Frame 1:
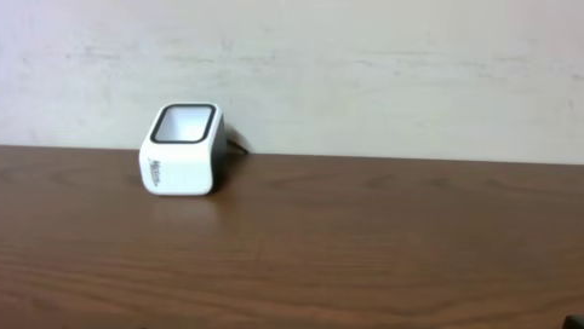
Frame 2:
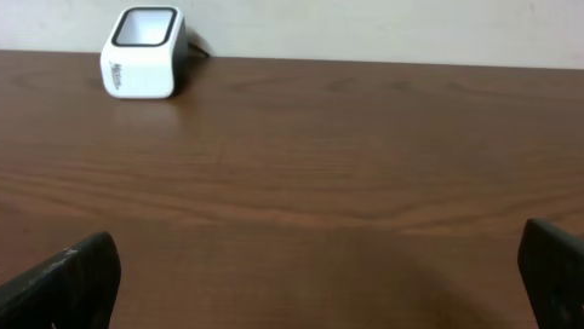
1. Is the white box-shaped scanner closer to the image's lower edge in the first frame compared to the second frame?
yes
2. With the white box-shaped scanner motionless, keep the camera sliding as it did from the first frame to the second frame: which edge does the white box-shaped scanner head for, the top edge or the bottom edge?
the top edge
